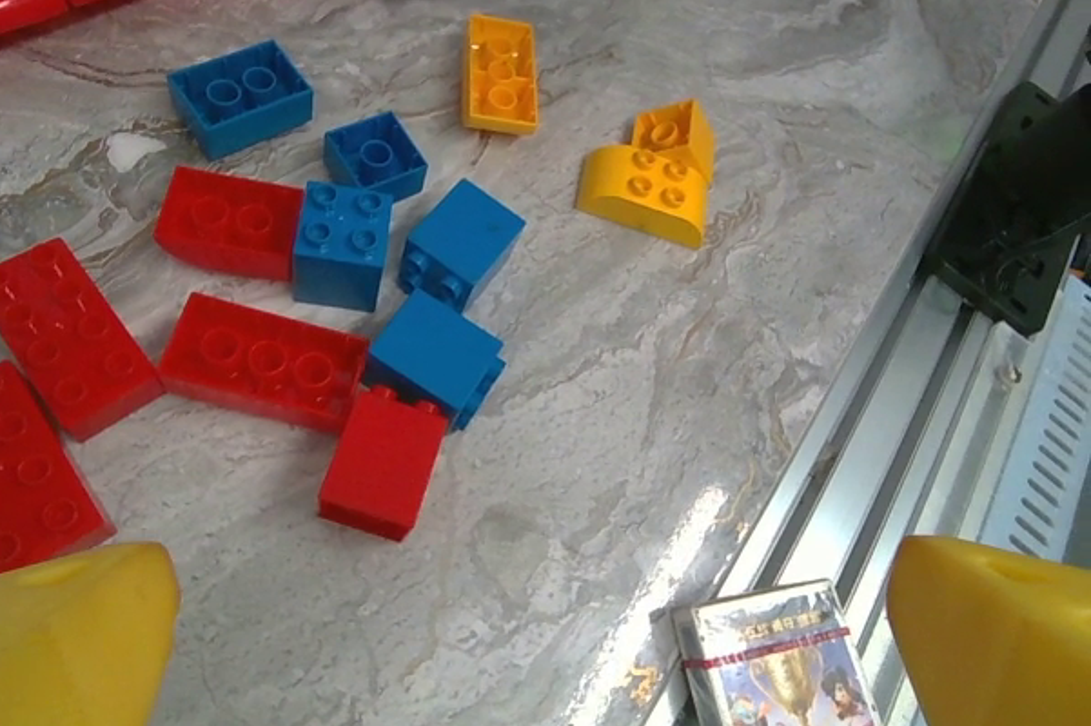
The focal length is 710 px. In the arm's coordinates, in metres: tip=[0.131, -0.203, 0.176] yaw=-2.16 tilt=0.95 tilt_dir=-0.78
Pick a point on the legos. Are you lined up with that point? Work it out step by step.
Legos: pixel (345, 245)
Going straight down, the gripper lands at: (401, 641)
Gap right in the picture ≈ -0.033 m
Gap up in the picture ≈ 0.126 m
Picture right, in the arm's axes = (cos(yaw), sin(yaw)) = (cos(-2.16), sin(-2.16)) = (-0.556, -0.831)
Picture up, in the arm's axes = (-sin(yaw), cos(yaw)) = (0.831, -0.556)
Move = gap right · picture right + gap up · picture up = -0.033 · (-0.556, -0.831) + 0.126 · (0.831, -0.556) = (0.123, -0.043) m
New position = tip + move = (0.131, -0.203) + (0.123, -0.043) = (0.254, -0.246) m
Length of the move = √(0.123² + (-0.043)²) = 0.130 m
Lined up (within 0.02 m)? 0.130 ≥ 0.02, so no
